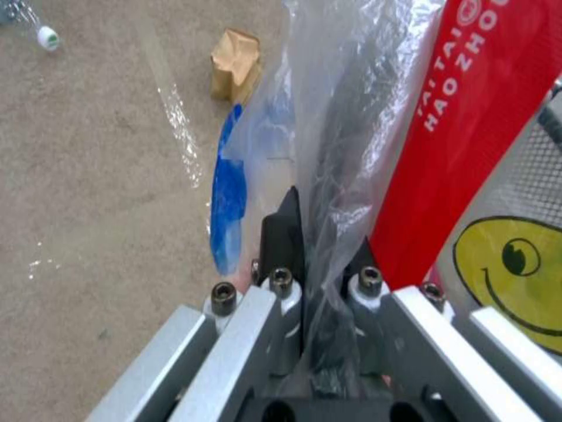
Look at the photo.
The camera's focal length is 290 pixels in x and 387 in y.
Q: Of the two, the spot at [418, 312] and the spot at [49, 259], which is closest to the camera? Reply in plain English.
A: Of the spot at [418, 312] and the spot at [49, 259], the shallower in depth is the spot at [418, 312].
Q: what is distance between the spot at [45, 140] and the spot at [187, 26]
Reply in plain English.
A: The actual distance between the spot at [45, 140] and the spot at [187, 26] is close to 39.1 centimetres.
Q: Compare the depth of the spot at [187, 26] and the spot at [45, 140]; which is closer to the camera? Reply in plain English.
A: Looking at the spot at [187, 26] and the spot at [45, 140], the camera sits closer to the spot at [45, 140].
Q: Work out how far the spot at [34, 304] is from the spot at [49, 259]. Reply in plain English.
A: From the spot at [34, 304] to the spot at [49, 259] it is 5.4 centimetres.
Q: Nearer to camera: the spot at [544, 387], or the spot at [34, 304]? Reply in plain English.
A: From the camera's viewpoint, the closer of the spot at [544, 387] and the spot at [34, 304] is the spot at [544, 387].
